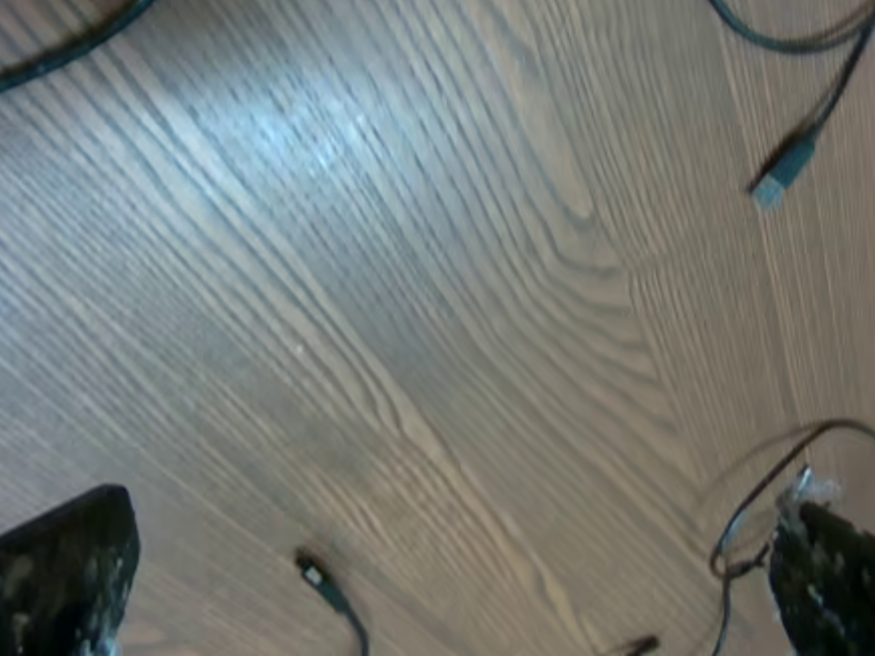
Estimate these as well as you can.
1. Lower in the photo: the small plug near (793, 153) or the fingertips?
The fingertips
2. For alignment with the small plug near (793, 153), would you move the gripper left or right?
Right
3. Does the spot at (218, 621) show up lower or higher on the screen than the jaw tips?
Lower
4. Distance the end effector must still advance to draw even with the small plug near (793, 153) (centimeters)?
26.9 centimeters
